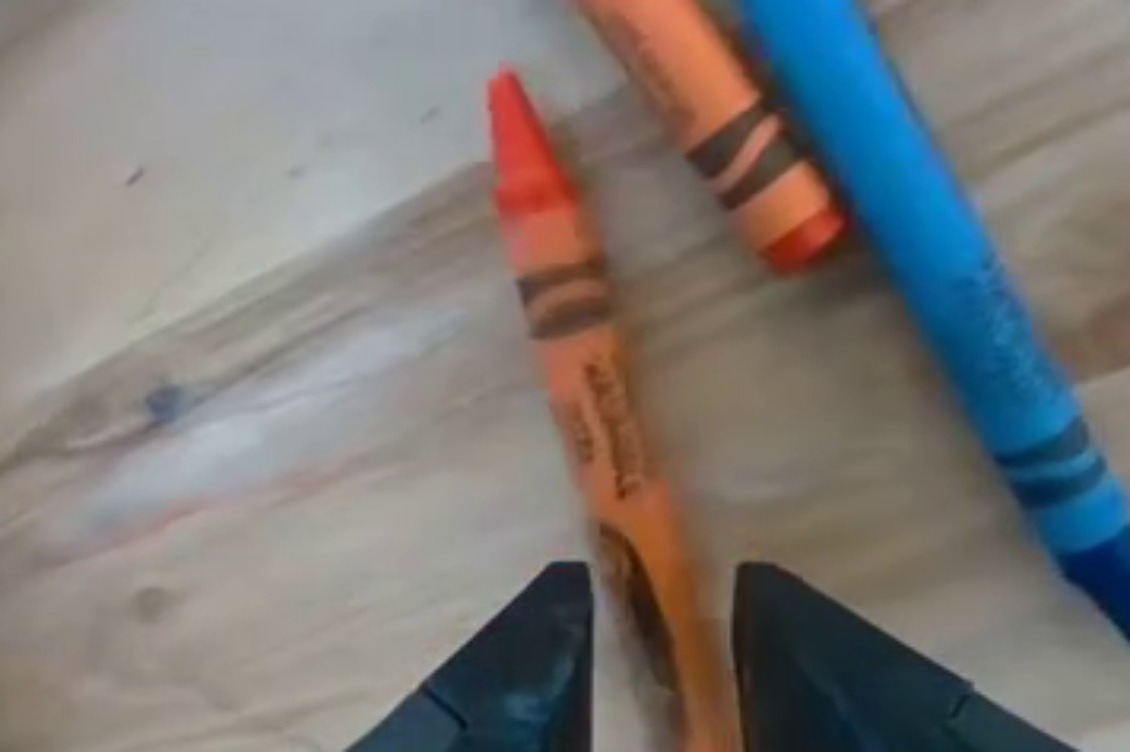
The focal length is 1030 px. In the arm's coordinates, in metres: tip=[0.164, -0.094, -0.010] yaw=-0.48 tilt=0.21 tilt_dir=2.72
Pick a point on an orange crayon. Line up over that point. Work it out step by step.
Orange crayon: pixel (607, 445)
Going straight down, the gripper lands at: (678, 608)
Error right in the picture ≈ -0.007 m
Error up in the picture ≈ 0.019 m
Picture right, in the arm's axes = (cos(yaw), sin(yaw)) = (cos(-0.48), sin(-0.48)) = (0.887, -0.462)
Picture up, in the arm's axes = (-sin(yaw), cos(yaw)) = (0.462, 0.887)
Move = error right * picture right + error up * picture up = -0.007 * (0.887, -0.462) + 0.019 * (0.462, 0.887) = (0.003, 0.020) m
Target = tip + move = (0.164, -0.094) + (0.003, 0.020) = (0.167, -0.074) m
Length of the move = sqrt(0.003^2 + 0.020^2) = 0.02022 m
Already lined up (within 0.02 m)? 0.02022 >= 0.02, so no
